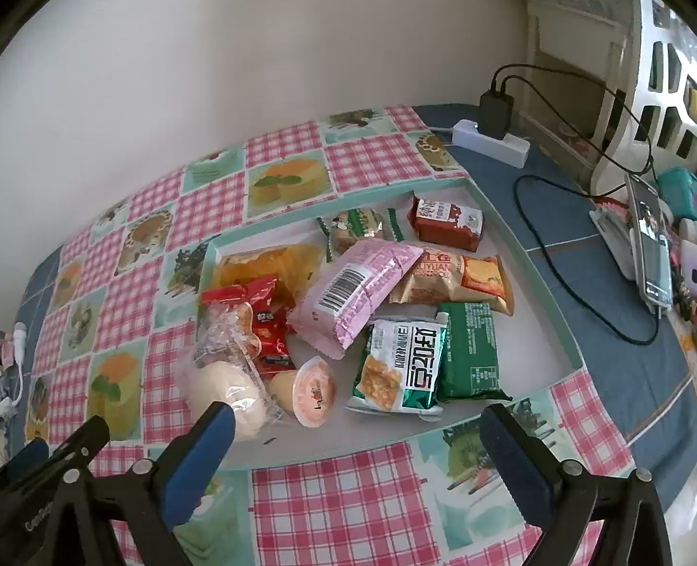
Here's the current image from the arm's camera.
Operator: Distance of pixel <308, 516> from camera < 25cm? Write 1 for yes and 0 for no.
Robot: 1
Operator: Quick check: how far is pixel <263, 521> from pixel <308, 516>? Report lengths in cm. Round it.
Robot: Approximately 3cm.
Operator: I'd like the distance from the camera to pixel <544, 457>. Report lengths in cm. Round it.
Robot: 6cm.
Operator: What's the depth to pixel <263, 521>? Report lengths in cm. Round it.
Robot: It's about 15cm away.
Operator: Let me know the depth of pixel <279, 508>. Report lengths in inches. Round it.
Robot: Depth: 6in.
